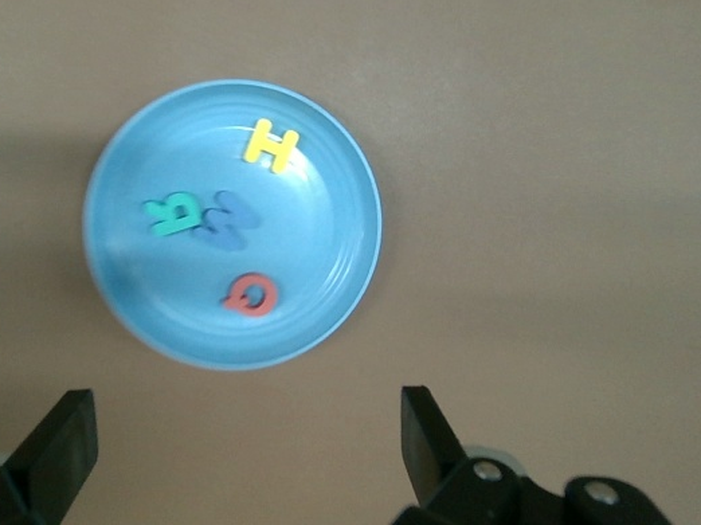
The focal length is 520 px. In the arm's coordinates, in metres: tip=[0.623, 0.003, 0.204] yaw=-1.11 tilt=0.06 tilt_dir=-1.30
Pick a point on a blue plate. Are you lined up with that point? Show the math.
Blue plate: pixel (231, 259)
Where the gripper would land: (248, 251)
Error right in the image ≈ -0.013 m
Error up in the image ≈ -0.005 m
Image right, in the arm's axes = (cos(yaw), sin(yaw)) = (cos(-1.11), sin(-1.11)) = (0.445, -0.896)
Image up, in the arm's axes = (-sin(yaw), cos(yaw)) = (0.896, 0.445)
Move = error right × image right + error up × image up = -0.013 × (0.445, -0.896) + (-0.005) × (0.896, 0.445) = (-0.010, 0.009) m
Target = tip + move = (0.623, 0.003) + (-0.010, 0.009) = (0.613, 0.012) m
Distance to move = √((-0.010)² + 0.009²) = 0.013 m
Lined up (within 0.02 m)? 0.013 < 0.02, so yes
